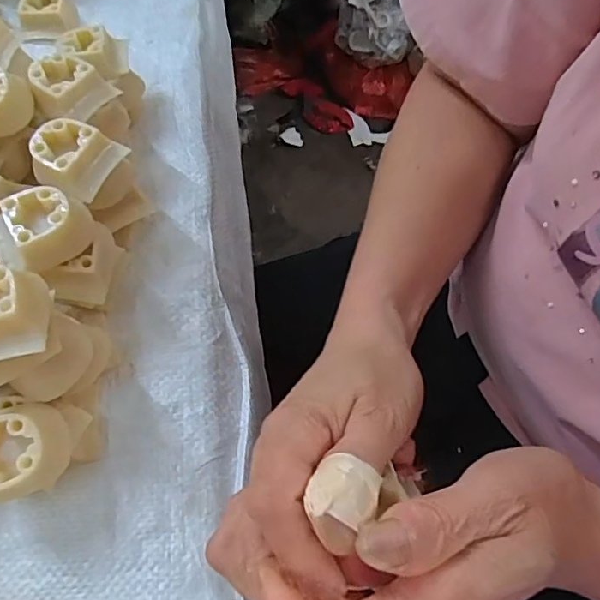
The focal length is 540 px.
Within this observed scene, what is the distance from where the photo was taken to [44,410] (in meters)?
0.244

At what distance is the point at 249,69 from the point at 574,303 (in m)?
1.215

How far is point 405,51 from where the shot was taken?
1.241 meters

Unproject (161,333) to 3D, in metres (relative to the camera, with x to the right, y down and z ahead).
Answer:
(-0.076, 0.018, 0.296)

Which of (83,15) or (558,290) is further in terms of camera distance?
(83,15)

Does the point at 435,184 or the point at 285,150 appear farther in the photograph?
the point at 285,150

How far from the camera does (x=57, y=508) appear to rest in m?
0.258

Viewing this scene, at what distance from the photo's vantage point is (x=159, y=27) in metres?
0.408

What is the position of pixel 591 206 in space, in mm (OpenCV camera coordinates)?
(122, -39, 225)

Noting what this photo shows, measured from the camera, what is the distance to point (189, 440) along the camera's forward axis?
0.272 meters

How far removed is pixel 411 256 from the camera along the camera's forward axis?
0.263 m

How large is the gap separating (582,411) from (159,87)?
1.097 feet

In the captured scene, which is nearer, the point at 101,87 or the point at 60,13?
the point at 101,87

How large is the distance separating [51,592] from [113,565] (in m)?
0.029

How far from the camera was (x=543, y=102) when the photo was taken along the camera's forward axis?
0.273 metres

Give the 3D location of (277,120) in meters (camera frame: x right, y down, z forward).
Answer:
(-0.055, -0.435, 1.309)

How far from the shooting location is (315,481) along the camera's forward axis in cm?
17.3

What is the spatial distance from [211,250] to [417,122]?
142mm

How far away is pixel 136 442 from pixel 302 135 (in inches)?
43.99

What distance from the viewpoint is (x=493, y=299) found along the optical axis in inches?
11.94

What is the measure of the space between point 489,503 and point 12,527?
216 mm

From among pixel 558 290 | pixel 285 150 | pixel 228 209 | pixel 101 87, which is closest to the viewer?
pixel 558 290

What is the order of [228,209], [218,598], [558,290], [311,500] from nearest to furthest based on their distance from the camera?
[311,500] → [218,598] → [558,290] → [228,209]
